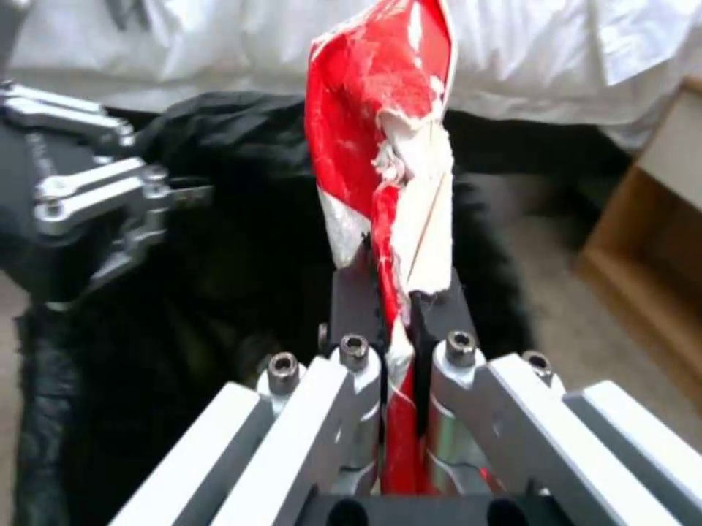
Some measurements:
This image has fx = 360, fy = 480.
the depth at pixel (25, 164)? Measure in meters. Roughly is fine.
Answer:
Maybe 0.16 meters.
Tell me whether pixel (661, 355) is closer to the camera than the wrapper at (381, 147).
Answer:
No
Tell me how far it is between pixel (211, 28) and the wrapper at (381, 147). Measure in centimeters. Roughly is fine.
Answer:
roughly 44 centimeters
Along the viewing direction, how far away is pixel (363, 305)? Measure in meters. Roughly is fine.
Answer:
Estimated at 0.11 meters.
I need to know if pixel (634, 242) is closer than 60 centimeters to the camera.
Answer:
No
